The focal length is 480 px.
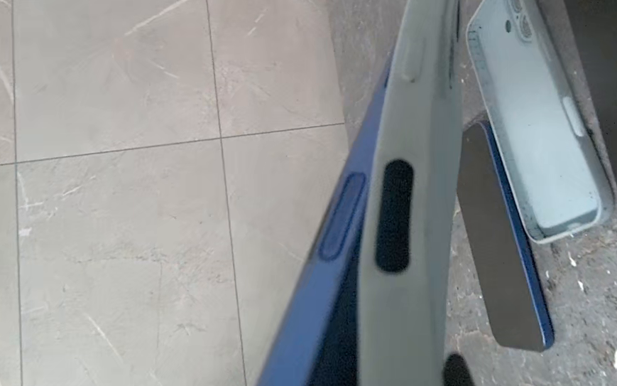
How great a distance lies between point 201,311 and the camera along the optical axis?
76.6 cm

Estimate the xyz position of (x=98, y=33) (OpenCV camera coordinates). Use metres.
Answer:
(-0.300, -0.229, 0.773)

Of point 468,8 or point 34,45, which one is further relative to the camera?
point 34,45

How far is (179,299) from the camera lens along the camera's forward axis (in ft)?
2.50

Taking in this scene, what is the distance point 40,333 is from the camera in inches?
29.07

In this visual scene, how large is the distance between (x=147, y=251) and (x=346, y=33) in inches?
15.60

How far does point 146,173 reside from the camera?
2.521 feet

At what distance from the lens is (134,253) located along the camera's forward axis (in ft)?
2.49

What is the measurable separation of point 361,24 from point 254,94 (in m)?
0.26

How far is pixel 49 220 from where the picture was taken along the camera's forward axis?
0.75m

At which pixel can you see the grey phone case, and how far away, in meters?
[412, 153], 0.085 meters

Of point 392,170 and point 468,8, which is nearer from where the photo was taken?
point 392,170

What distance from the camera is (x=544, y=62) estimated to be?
252 millimetres

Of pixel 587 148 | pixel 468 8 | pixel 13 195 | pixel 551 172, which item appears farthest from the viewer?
pixel 13 195

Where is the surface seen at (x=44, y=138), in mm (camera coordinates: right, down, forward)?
(-346, -81, 755)

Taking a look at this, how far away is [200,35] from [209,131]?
0.15 meters

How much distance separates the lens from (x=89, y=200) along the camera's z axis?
29.78 inches

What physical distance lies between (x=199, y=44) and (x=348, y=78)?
263mm
